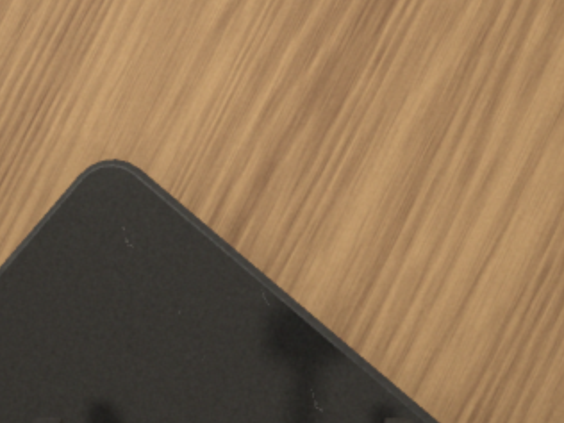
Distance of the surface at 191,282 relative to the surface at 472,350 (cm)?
Approximately 6.3 cm
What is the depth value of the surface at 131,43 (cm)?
Approximately 17.2 cm
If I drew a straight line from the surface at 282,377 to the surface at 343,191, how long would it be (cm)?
Approximately 4.4 cm
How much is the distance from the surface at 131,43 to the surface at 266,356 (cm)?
Approximately 8.0 cm
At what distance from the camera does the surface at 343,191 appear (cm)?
Approximately 16.5 cm
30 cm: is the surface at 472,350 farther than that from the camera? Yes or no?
No
